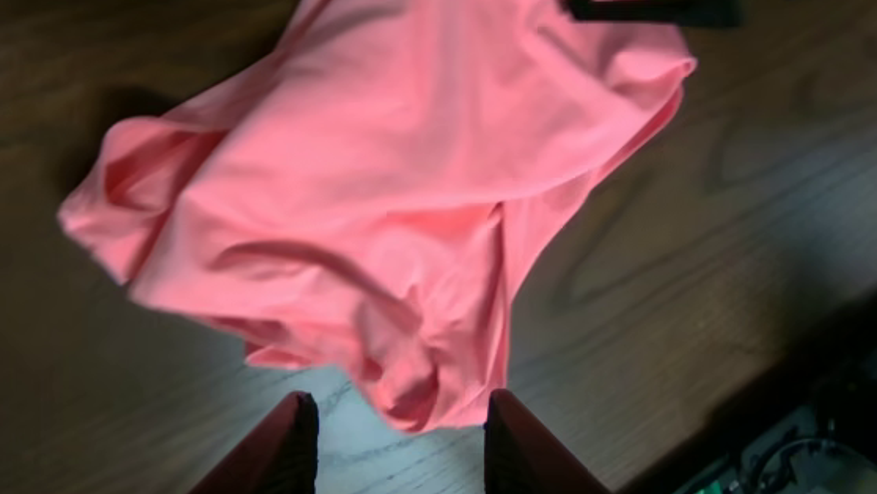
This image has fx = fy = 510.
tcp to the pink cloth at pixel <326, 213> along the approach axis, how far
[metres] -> 0.162 meters.
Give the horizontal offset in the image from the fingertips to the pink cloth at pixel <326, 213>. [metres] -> 0.031 meters left.
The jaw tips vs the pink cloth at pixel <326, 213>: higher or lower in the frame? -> Lower.
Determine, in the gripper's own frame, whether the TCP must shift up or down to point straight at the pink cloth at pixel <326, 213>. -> Down.
